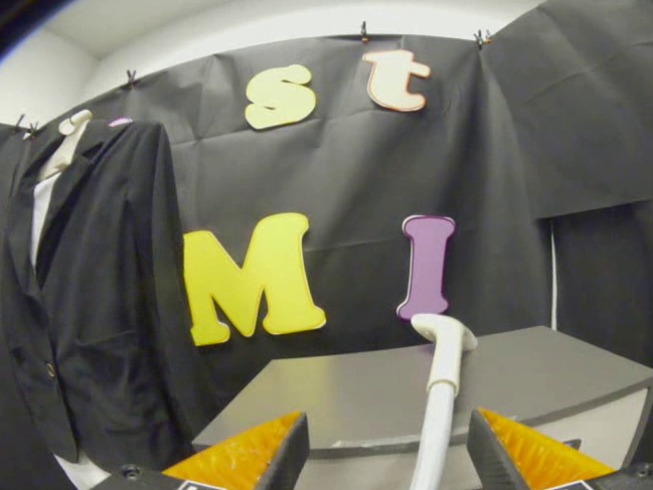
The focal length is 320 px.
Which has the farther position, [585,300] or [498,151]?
[498,151]

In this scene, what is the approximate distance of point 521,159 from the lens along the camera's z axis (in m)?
0.735

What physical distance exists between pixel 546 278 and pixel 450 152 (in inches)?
18.40

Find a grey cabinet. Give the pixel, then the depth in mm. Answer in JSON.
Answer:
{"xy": [546, 364], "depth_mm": 327}

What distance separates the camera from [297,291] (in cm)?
75.8

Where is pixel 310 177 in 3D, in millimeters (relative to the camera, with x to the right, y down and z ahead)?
(-45, -192, 793)

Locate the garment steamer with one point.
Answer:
[423, 466]

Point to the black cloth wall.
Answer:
(647,124)

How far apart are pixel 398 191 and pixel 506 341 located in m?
0.491

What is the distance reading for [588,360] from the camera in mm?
297

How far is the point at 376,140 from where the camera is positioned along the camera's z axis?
2.587ft

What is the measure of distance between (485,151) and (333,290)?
0.599 meters

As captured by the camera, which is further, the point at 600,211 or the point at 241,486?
the point at 600,211

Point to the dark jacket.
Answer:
(99, 305)

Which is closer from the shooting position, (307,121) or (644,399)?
(644,399)

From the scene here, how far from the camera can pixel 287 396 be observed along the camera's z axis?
0.377 metres

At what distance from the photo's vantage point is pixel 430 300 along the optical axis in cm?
79.4

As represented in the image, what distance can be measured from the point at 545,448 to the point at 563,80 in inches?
33.00

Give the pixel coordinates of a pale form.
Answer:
(69,139)

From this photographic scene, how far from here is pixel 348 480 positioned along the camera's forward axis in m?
0.229

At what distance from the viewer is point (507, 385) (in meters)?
0.296

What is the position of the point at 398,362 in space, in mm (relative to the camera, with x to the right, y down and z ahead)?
(109, 210, 466)
